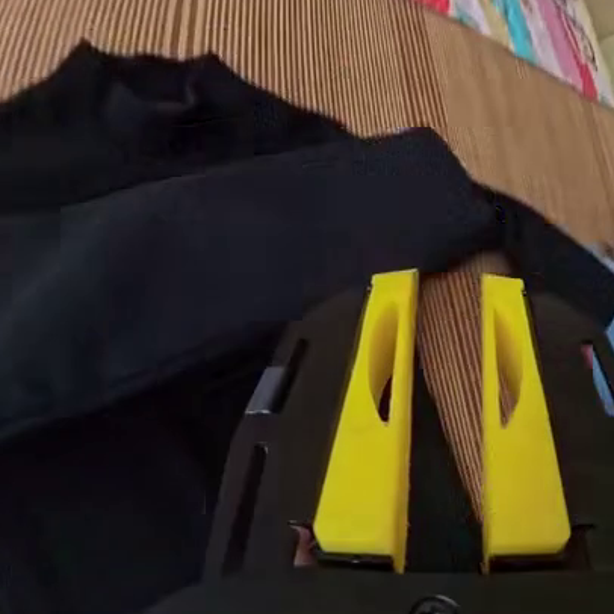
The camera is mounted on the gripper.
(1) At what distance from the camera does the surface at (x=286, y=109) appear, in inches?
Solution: Somewhere near 17.0 in.
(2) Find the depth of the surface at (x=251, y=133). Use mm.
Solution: Estimated at 407 mm.
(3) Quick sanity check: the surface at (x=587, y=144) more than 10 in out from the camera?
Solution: yes
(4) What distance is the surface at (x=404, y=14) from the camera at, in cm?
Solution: Roughly 57.9 cm from the viewpoint.
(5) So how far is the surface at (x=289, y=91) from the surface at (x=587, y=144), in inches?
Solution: Best guess: 31.0 in.
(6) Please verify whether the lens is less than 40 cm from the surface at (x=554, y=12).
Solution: no
